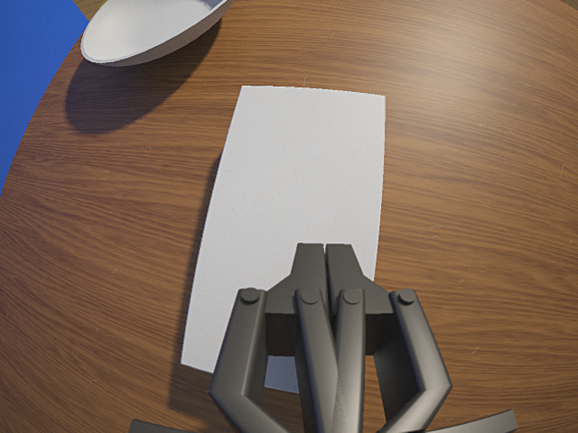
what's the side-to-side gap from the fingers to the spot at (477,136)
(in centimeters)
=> right 10.2 centimeters
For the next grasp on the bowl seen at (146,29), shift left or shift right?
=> left
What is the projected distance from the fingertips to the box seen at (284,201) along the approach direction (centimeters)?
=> 3.3 centimeters
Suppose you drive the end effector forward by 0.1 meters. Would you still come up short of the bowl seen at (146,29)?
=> yes
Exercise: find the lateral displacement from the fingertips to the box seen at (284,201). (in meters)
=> left 0.014 meters
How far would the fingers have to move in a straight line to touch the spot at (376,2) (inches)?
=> 8.8 inches
